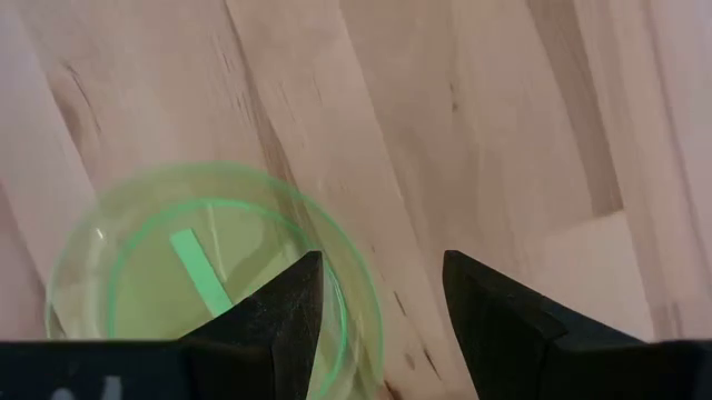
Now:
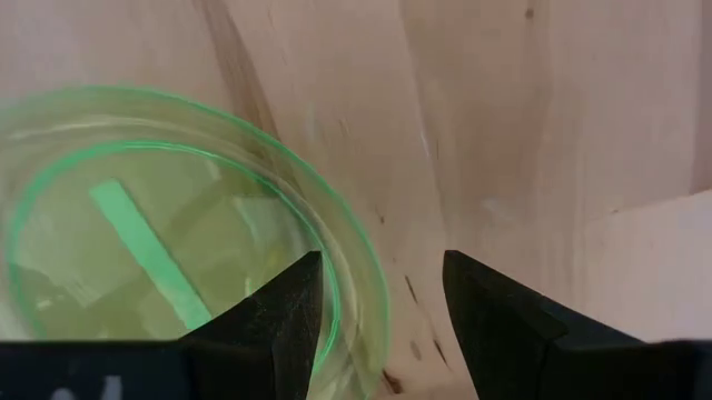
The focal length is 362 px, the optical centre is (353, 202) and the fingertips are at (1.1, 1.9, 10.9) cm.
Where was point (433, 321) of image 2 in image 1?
[422, 333]
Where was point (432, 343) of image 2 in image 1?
[423, 354]
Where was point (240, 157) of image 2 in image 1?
[277, 208]
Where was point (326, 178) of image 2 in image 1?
[335, 221]
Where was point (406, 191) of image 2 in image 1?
[390, 227]
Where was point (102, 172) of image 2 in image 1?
[181, 225]
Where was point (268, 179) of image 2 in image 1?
[297, 225]
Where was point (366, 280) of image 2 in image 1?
[365, 298]
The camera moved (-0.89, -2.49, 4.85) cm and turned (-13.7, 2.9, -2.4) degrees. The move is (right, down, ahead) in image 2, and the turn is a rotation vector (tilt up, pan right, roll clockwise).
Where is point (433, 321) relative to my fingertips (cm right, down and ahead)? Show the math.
Same point in image 1: (422, 333)
Lens distortion: small
With the camera's turn undone = (422, 333) rotated by (13.7, -2.9, 2.4) degrees = (396, 243)
Parallax in y = 243 − 321 = -78 px
Pixels from centre = 243 − 202 = 41 px
Depth = (focal length × move down − pixels from centre × move ahead) ÷ parallax = (362 × (-2.49) − 41 × 4.85) ÷ (-78) = (-901.38 − 198.85) ÷ (-78) = -1100.23 ÷ (-78) = 14.1 cm
Right of the camera = (x − centre x) × depth ÷ focal length = (433 − 353) × 14.1 ÷ 362 = 3.1 cm
Down from the camera = (y − centre y) × depth ÷ focal length = (321 − 202) × 14.1 ÷ 362 = 4.6 cm
From the fingertips = (right, down, depth) − fingertips = (3.1, 4.6, 14.1) − (1.1, 1.9, 10.9) = (2.0, 2.7, 3.2) cm
Between the fingers? no
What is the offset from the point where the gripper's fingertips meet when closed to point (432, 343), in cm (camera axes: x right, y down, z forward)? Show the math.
Same point in image 1: (423, 354)
Lens distortion: small
With the camera's turn undone = (423, 354) rotated by (13.7, -2.9, 2.4) degrees = (396, 261)
Parallax in y = 261 − 343 = -82 px
Pixels from centre = 261 − 202 = 59 px
Depth = (focal length × move down − pixels from centre × move ahead) ÷ parallax = (362 × (-2.49) − 59 × 4.85) ÷ (-82) = (-901.38 − 286.15) ÷ (-82) = -1187.53 ÷ (-82) = 14.5 cm
Right of the camera = (x − centre x) × depth ÷ focal length = (432 − 353) × 14.5 ÷ 362 = 3.2 cm
Down from the camera = (y − centre y) × depth ÷ focal length = (343 − 202) × 14.5 ÷ 362 = 5.6 cm
From the fingertips = (right, down, depth) − fingertips = (3.2, 5.6, 14.5) − (1.1, 1.9, 10.9) = (2.1, 3.7, 3.6) cm
Between the fingers? no
